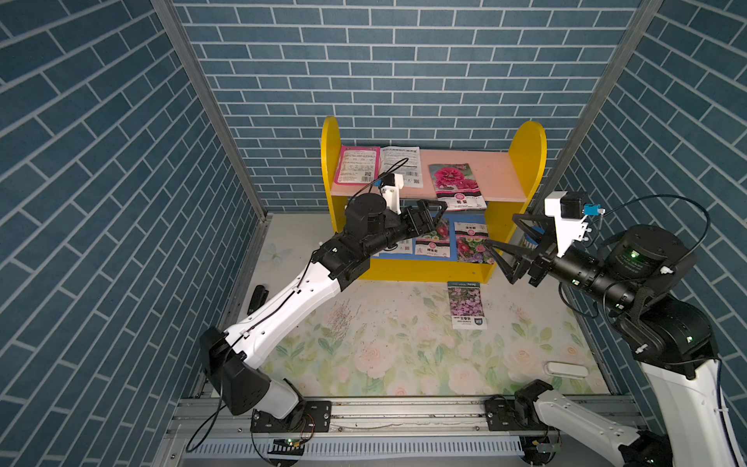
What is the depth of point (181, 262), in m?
0.780
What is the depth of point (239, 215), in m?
1.113
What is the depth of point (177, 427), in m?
0.736
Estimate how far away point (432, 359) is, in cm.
85.2
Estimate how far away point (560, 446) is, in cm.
69.9
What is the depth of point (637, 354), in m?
0.372
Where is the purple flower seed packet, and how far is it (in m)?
(467, 311), 0.941 m
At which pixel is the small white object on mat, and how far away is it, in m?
(572, 370), 0.806 m
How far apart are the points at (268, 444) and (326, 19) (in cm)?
109.4
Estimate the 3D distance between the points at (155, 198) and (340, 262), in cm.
53.4
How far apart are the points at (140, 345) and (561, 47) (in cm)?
130.8
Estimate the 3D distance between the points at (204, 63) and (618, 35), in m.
1.149
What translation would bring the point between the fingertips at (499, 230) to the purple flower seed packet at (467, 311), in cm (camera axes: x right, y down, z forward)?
6.2, 25.5, 43.2
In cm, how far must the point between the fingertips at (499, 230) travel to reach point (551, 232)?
8.5
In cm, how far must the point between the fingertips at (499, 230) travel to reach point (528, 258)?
10.6
